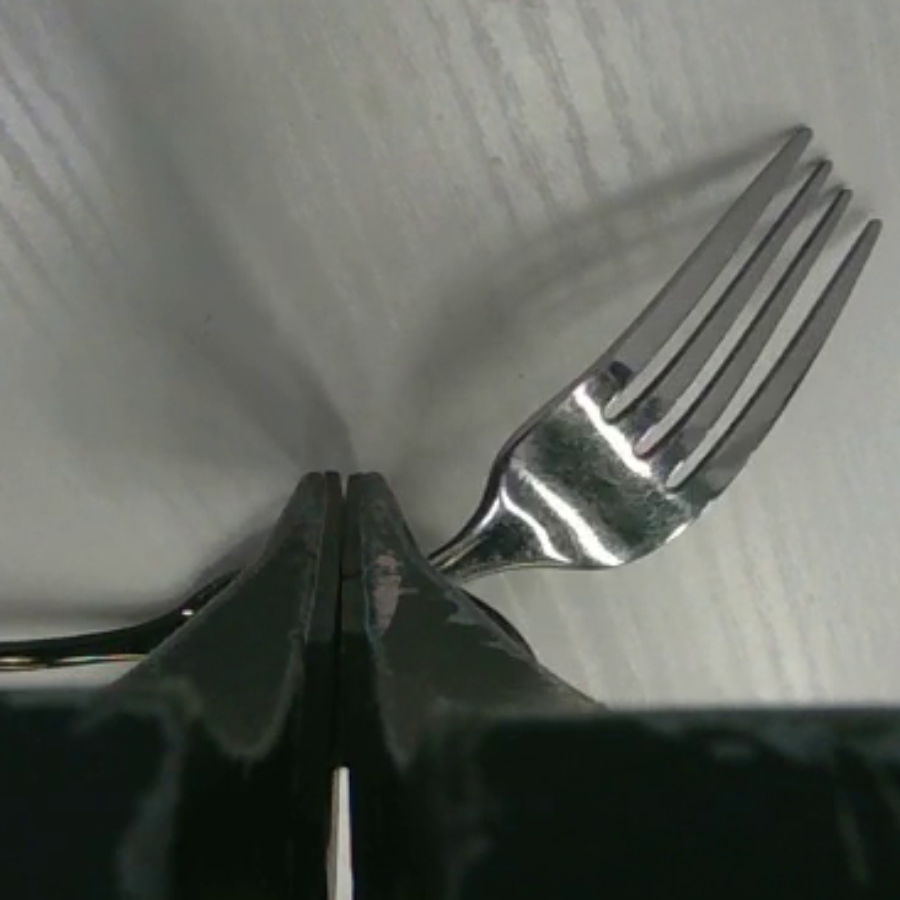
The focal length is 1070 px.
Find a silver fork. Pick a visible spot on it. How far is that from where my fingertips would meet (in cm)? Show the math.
Where the fingertips would meet: at (344, 495), depth ≈ 14.9 cm
Silver fork: at (613, 468), depth ≈ 14.3 cm
Ahead = object depth − fingertip depth = 14.3 − 14.9 = -0.6 cm
Right of the fingertips ≈ 3.6 cm
Down from the fingertips ≈ -0.4 cm
Distance = √(ahead² + right² + down²) = √((-0.6)² + 3.6² + (-0.4)²) = 3.7 cm
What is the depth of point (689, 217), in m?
0.145
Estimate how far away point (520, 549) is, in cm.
14.5
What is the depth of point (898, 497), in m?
0.171
